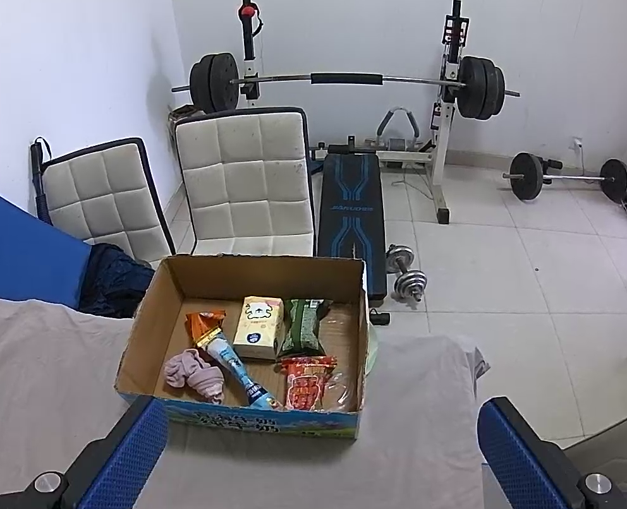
How far into the scene is the surface at x=404, y=191, counting from the camera? Roughly is fine.
The surface at x=404, y=191 has a depth from the camera of 2.0 m.
what depth is the surface at x=346, y=310 at
Roughly is fine.
The distance from the camera to the surface at x=346, y=310 is 0.6 m.
which one is more distant the surface at x=524, y=169 or the surface at x=148, y=230
Comparing the surface at x=524, y=169 with the surface at x=148, y=230, the object at greater depth is the surface at x=524, y=169.
What's the distance to the surface at x=513, y=371 from the camera position? Roughly is fine.
The depth of the surface at x=513, y=371 is 1.2 m.
Which of these is closer to the viewer: the surface at x=268, y=217 or the surface at x=592, y=149?
Comparing the surface at x=268, y=217 and the surface at x=592, y=149, the smaller distance from the camera belongs to the surface at x=268, y=217.
Work out how far the surface at x=592, y=149 is from the surface at x=524, y=169. Roughly is fine.
The distance separating the surface at x=592, y=149 and the surface at x=524, y=169 is roughly 0.6 m.
Find the real distance, not the image one, between the surface at x=404, y=191 and the surface at x=513, y=371. Roughly is fine.
In the real scene, the surface at x=404, y=191 and the surface at x=513, y=371 are separated by 1.1 m, point to point.
